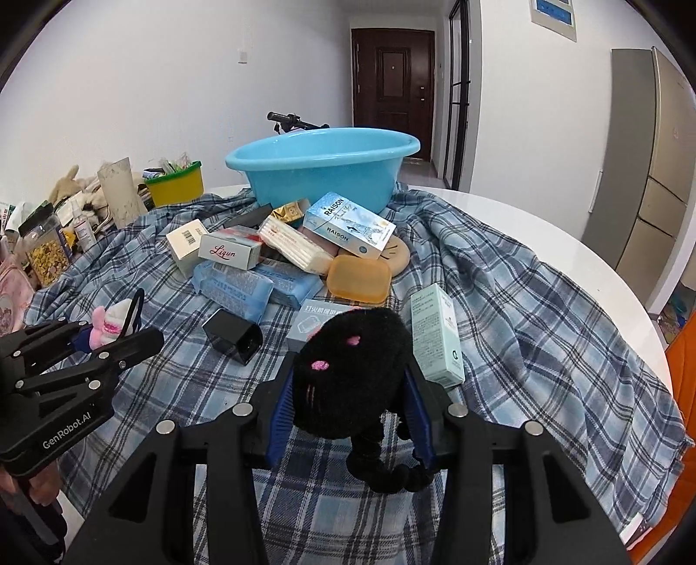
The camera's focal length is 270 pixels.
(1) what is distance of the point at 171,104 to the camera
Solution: 66.5 cm
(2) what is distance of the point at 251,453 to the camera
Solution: 6.1 cm
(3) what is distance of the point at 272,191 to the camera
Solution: 31.9 cm
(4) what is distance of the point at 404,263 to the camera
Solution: 28.4 cm
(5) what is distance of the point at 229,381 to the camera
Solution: 19.3 cm
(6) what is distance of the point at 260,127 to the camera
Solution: 132.8 cm
